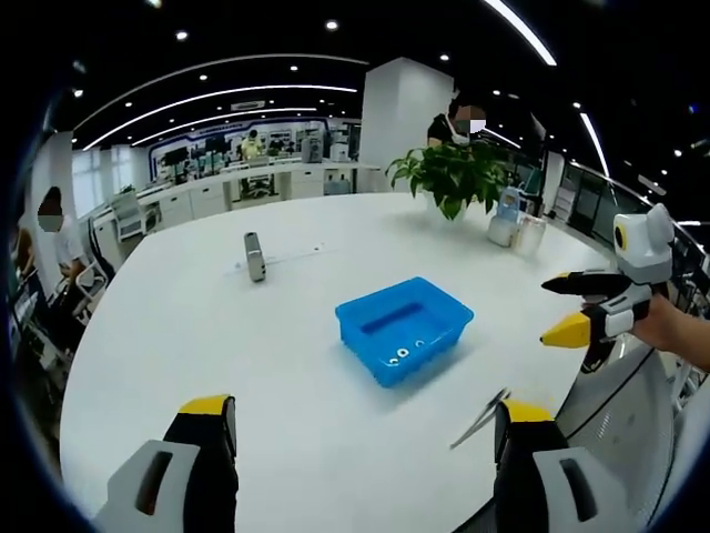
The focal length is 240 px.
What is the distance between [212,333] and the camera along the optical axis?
315 millimetres

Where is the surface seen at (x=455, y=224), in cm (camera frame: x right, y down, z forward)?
(33.1, -22.1, 79.5)

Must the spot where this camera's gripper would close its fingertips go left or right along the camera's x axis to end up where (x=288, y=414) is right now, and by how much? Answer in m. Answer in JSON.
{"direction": "left", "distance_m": 0.092}

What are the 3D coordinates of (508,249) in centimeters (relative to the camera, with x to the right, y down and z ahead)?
(48.3, -12.0, 67.6)

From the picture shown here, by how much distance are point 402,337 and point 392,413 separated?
0.13 meters

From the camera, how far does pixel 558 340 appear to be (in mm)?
161

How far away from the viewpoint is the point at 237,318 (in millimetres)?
352

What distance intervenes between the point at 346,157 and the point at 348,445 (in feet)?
11.82

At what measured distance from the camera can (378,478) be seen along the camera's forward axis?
174 mm

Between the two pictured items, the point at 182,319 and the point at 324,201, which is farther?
the point at 324,201

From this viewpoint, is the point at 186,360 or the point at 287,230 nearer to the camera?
the point at 186,360

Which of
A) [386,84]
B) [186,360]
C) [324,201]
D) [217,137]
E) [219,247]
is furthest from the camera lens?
[217,137]

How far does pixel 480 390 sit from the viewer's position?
26.3cm

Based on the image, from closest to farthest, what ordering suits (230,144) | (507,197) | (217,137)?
(507,197) < (217,137) < (230,144)

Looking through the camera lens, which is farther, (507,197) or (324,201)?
(324,201)

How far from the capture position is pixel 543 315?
15.52 inches

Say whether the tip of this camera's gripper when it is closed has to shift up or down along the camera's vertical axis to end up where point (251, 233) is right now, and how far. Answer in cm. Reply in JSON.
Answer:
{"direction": "up", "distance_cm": 17.4}

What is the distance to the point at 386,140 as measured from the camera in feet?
8.82

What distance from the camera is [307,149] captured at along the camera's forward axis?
2683 mm

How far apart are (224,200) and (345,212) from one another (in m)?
1.99

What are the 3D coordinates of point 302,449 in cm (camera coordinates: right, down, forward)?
(-6.7, 17.4, 19.5)

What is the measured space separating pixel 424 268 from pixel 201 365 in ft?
1.59

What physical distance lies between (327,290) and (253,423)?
275 millimetres

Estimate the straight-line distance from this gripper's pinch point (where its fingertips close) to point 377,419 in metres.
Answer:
0.15

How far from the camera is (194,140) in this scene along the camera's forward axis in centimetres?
335.9

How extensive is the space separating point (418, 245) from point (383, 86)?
3091 millimetres

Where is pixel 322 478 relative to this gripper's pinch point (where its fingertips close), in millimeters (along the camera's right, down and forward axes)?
(-47, 134, 55)
